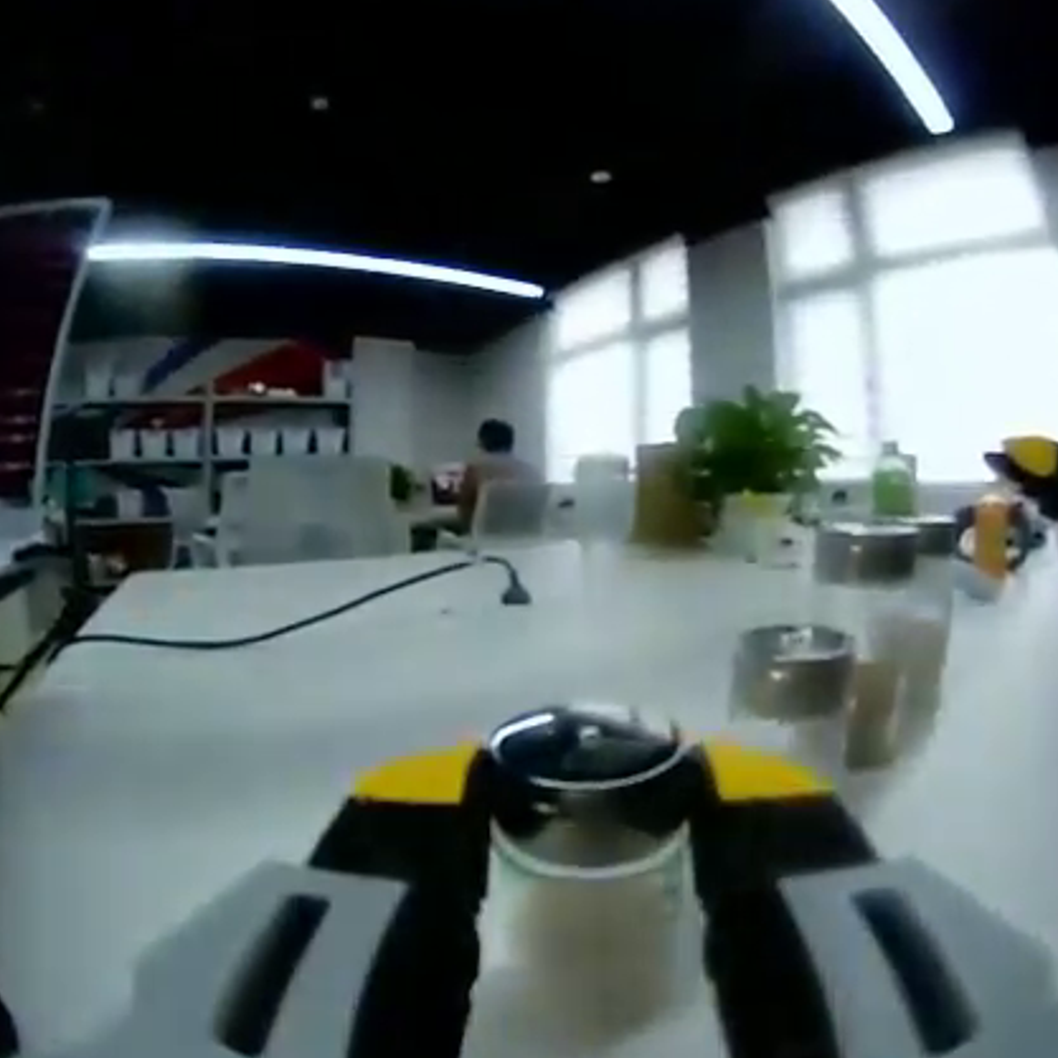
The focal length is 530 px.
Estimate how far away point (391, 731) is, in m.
0.282
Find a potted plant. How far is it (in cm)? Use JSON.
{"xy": [762, 447], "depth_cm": 104.6}
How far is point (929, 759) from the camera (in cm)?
21.7
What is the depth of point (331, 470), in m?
1.417
